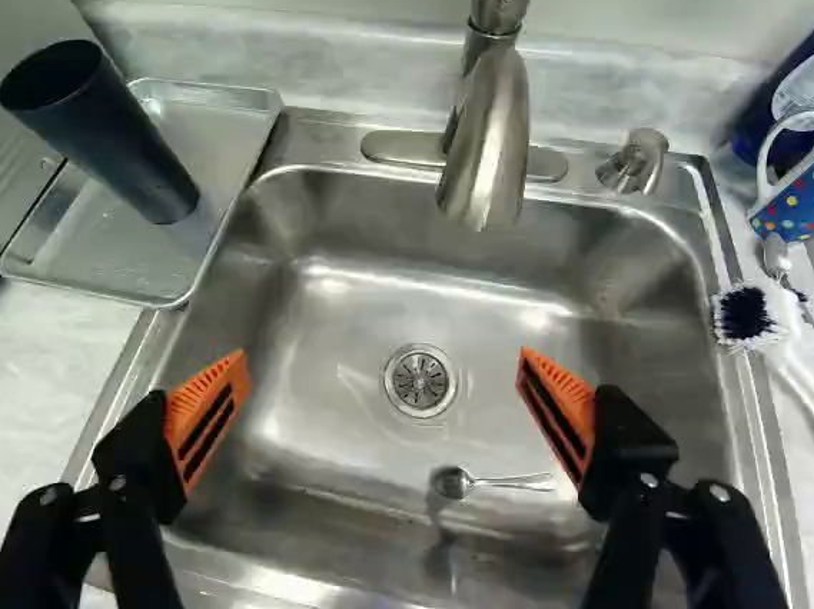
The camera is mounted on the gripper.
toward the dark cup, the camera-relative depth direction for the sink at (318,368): closer
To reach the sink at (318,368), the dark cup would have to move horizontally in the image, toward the right.
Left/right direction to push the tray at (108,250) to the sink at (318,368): right.
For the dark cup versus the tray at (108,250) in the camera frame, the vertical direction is up.
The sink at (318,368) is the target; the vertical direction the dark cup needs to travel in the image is down.
